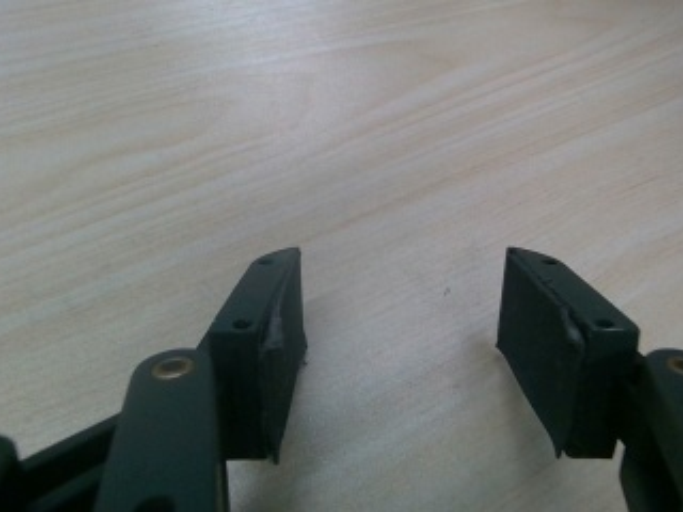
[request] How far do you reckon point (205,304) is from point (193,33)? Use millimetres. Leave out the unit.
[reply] 116
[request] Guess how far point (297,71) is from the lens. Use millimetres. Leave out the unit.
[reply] 169
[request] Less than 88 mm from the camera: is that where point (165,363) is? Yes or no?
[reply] Yes.
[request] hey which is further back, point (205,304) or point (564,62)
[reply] point (564,62)
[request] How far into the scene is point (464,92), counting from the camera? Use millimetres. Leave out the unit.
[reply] 168
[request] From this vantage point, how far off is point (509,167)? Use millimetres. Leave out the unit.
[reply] 149
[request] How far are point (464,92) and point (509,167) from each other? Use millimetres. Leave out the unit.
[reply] 37
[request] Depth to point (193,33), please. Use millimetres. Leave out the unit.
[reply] 178
